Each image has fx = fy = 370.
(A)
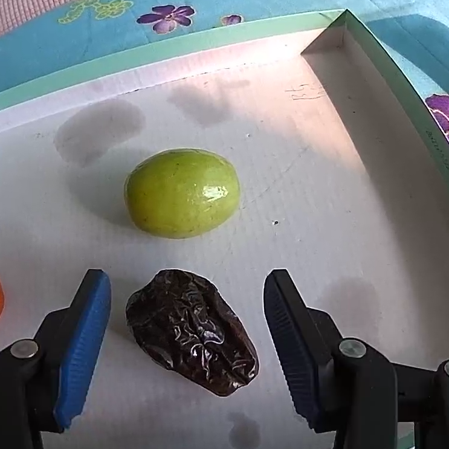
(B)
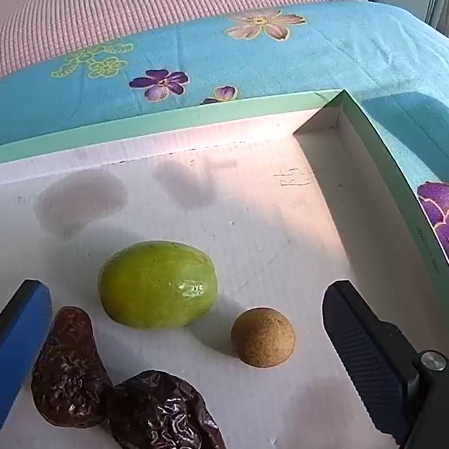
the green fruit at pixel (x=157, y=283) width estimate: 5.0 centimeters.
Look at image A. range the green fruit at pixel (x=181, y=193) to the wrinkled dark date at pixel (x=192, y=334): 5.6 centimeters.
